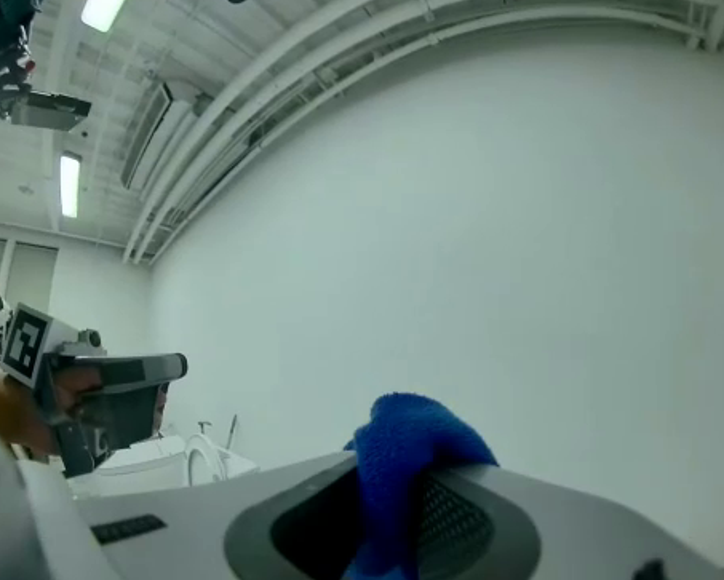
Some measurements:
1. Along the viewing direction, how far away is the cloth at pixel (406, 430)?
7.5 cm
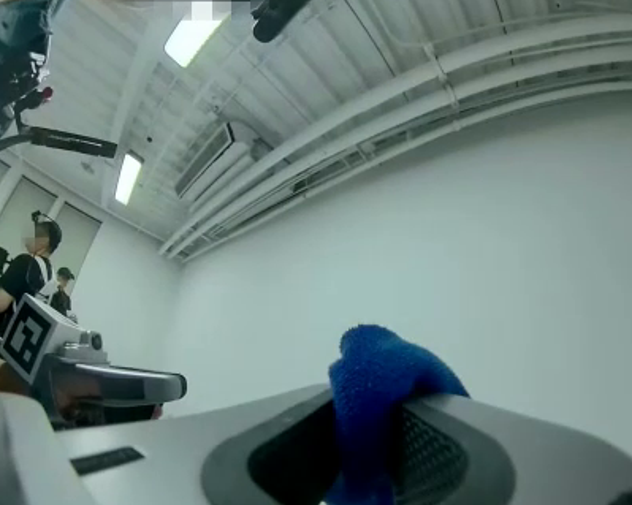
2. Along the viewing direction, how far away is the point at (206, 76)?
154.2 cm
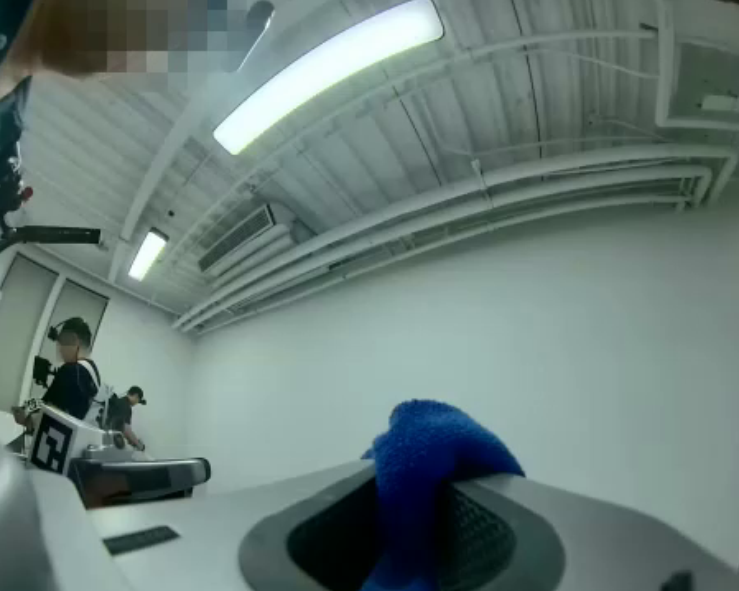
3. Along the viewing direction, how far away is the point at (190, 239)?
240.3 cm
